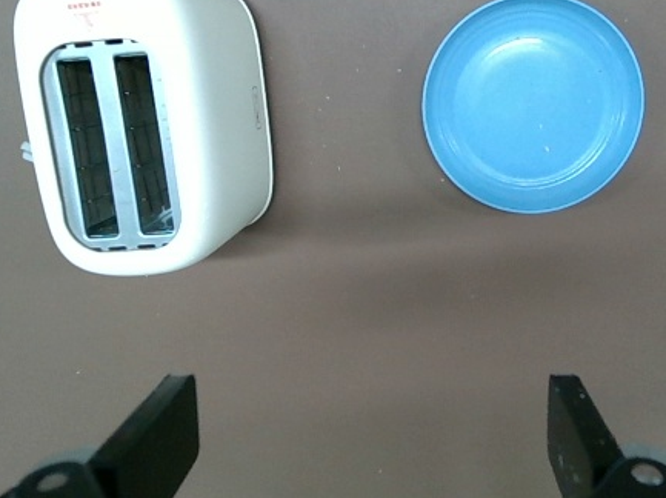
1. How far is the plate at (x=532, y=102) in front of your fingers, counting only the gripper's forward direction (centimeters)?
About 39.4 cm.
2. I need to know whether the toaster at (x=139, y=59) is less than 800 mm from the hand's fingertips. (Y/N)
Y.
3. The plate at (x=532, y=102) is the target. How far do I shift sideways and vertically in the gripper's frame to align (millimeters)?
Right 120 mm, up 83 mm.
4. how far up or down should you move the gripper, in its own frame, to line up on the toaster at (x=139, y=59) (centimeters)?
Up 11.2 cm.
